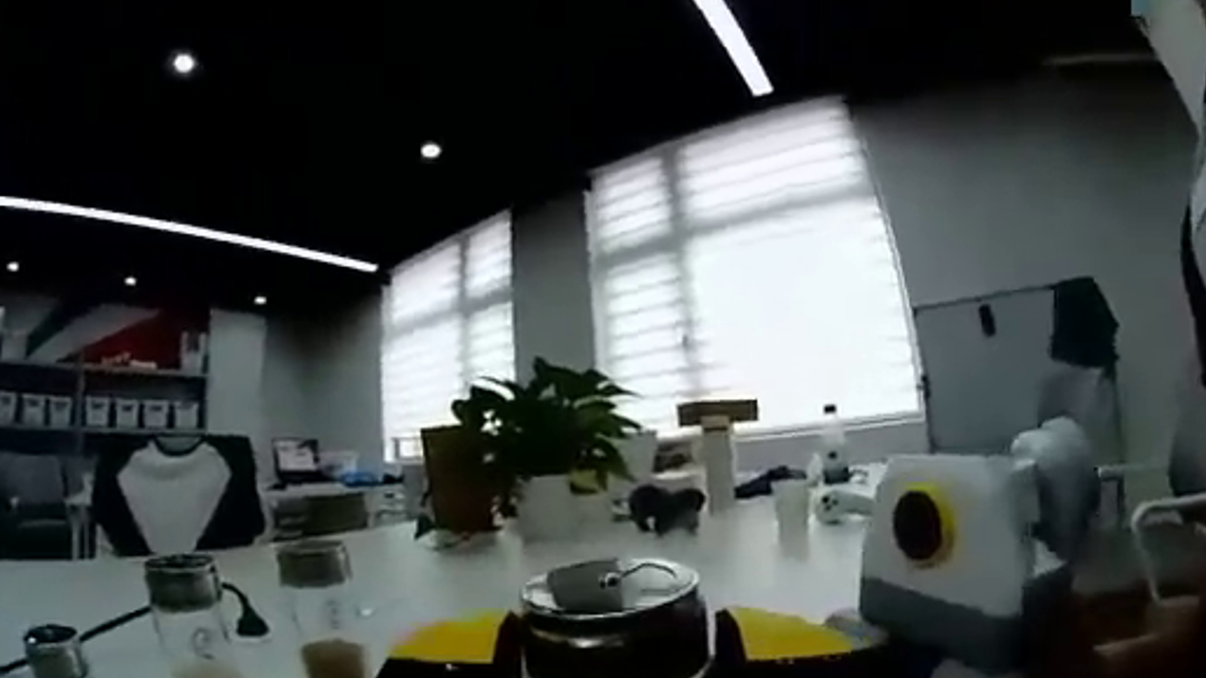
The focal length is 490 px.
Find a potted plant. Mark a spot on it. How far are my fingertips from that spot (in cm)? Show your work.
Where the fingertips would meet: at (613, 585), depth ≈ 12.4 cm
Potted plant: at (548, 436), depth ≈ 96.5 cm
Ahead = object depth - fingertip depth = 96.5 - 12.4 = 84.1 cm
Right of the fingertips ≈ -14.7 cm
Down from the fingertips ≈ 2.8 cm
Straight-line distance = √(ahead² + right² + down²) = √(84.1² + (-14.7)² + 2.8²) = 85.4 cm
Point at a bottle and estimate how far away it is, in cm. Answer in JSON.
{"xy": [314, 564], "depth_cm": 26.2}
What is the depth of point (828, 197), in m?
2.220
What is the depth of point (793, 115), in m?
2.311
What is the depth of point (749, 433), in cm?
234.3
